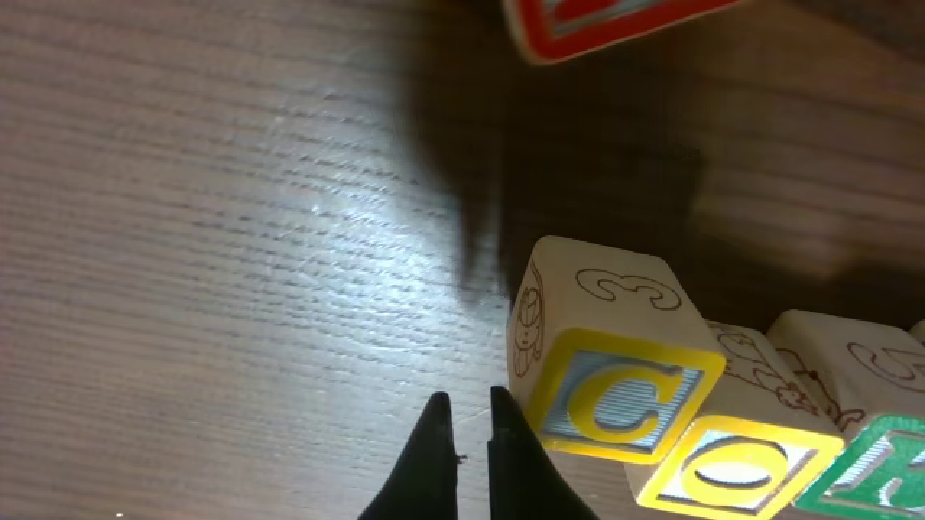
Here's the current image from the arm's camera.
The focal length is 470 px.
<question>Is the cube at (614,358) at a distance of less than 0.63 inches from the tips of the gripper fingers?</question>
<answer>No.</answer>
